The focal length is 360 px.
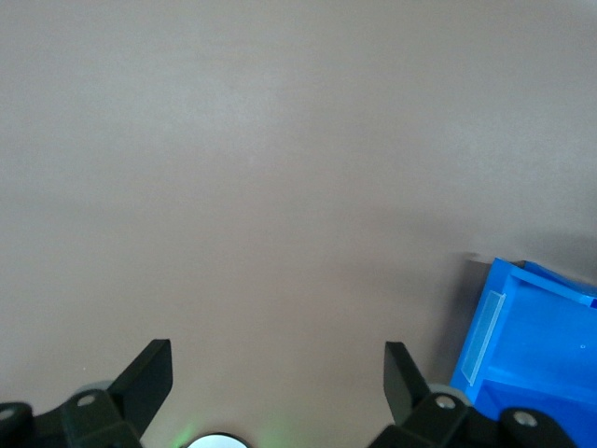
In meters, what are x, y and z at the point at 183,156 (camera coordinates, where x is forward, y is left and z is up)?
(0.590, 0.193, 0.117)

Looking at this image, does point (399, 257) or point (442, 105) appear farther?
point (399, 257)

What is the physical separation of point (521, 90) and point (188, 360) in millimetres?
709

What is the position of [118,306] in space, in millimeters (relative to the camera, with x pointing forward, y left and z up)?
(650, 332, -142)

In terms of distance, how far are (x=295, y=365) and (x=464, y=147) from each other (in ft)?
1.516

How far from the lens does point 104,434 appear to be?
0.085 metres

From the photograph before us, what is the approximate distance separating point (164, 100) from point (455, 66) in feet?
1.481

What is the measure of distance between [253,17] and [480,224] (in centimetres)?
47.7

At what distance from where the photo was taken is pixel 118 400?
4.48 inches

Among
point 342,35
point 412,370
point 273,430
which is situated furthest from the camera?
point 273,430

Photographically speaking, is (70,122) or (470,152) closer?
(470,152)

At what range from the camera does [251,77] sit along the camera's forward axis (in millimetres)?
559

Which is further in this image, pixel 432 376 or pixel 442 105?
pixel 432 376

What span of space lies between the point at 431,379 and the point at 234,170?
1.627 feet

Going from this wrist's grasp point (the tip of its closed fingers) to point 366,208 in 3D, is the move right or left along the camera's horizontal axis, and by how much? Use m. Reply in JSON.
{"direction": "right", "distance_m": 0.115}

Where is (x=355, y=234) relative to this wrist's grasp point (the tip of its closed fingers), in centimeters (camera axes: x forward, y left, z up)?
(42.9, -10.0, 5.1)

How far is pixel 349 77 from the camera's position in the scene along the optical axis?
0.548 meters

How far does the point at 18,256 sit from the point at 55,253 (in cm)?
7.2

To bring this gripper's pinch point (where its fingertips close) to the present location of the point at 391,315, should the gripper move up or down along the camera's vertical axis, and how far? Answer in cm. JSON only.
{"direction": "down", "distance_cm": 8.6}

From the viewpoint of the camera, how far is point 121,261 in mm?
633

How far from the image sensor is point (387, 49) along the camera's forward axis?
21.11 inches

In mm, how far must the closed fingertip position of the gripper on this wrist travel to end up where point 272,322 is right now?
482

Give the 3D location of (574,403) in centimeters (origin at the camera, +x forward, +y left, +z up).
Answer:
(61.4, -46.7, -30.1)

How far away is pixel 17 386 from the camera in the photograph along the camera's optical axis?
2.294 ft

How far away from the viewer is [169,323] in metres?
0.649

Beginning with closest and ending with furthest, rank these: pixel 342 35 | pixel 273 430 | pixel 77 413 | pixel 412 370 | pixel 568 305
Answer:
pixel 77 413 → pixel 412 370 → pixel 342 35 → pixel 568 305 → pixel 273 430

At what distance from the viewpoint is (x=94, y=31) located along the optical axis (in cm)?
56.3
